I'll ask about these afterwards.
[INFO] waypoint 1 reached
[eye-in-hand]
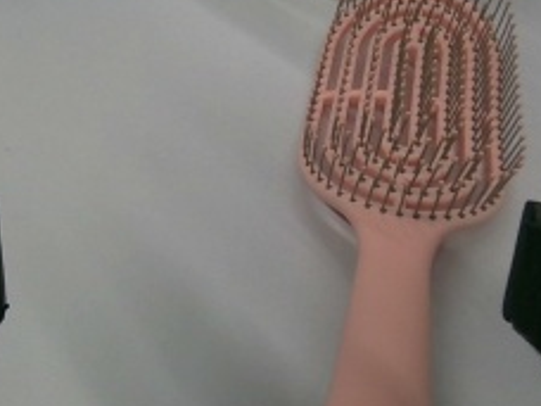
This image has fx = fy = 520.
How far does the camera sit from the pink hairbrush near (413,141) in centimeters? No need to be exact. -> 18
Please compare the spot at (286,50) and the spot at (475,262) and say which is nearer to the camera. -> spot at (475,262)
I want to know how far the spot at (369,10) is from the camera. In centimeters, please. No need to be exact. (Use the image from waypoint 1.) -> 22
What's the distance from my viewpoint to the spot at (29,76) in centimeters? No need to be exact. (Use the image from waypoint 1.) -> 23
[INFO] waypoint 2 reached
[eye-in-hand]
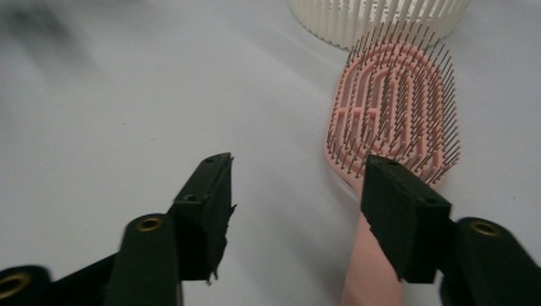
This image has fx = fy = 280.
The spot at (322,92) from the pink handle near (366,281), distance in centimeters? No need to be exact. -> 13
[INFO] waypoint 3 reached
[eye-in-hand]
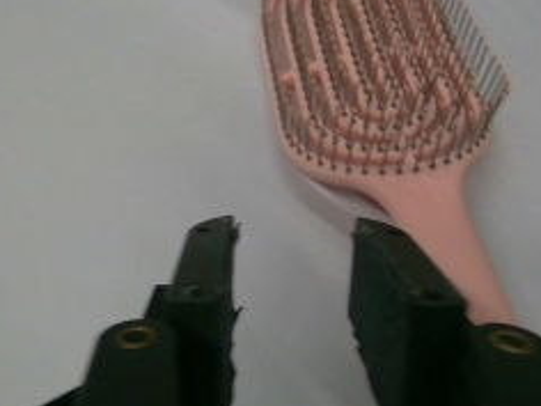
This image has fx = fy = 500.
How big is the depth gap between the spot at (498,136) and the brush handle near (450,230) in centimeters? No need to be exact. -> 4
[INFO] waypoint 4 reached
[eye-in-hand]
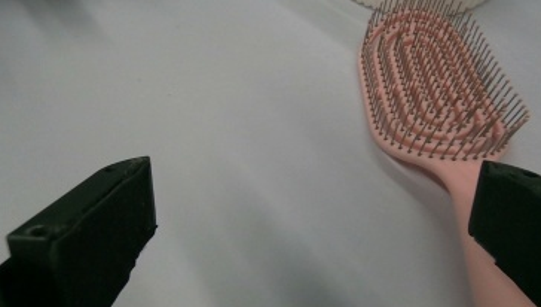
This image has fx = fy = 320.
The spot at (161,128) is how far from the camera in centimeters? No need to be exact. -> 20
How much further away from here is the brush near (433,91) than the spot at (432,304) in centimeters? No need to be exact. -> 4
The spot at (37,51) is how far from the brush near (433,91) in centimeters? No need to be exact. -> 30
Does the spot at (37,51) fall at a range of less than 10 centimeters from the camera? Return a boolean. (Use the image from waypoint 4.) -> false
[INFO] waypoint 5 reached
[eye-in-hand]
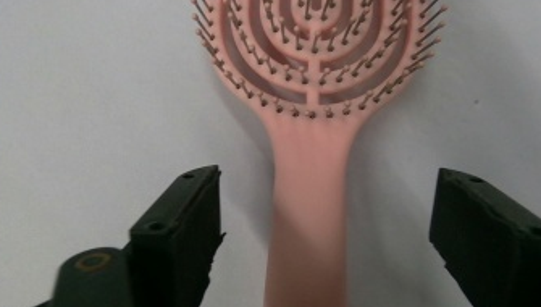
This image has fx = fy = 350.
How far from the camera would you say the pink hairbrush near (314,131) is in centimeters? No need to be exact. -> 10
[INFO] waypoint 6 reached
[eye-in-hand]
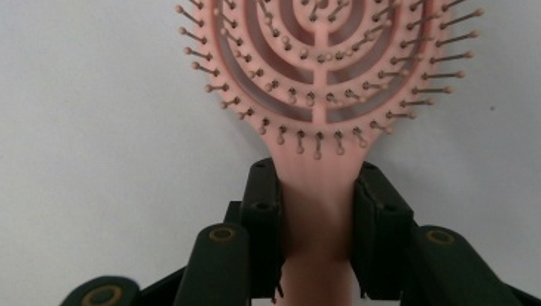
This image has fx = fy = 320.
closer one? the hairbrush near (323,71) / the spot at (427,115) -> hairbrush near (323,71)
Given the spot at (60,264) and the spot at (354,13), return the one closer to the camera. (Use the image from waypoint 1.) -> spot at (60,264)
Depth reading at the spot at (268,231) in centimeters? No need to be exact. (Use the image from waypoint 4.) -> 16
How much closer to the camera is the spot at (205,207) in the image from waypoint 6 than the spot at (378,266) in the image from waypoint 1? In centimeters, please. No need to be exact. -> 4
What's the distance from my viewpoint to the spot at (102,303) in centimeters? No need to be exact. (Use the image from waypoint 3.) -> 15
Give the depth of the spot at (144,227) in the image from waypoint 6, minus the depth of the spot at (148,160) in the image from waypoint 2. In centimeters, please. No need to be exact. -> -7
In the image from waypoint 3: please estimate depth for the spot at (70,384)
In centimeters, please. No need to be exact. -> 14
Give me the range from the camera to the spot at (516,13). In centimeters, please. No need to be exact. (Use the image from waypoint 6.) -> 9
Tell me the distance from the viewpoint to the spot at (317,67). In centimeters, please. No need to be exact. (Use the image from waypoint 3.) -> 18
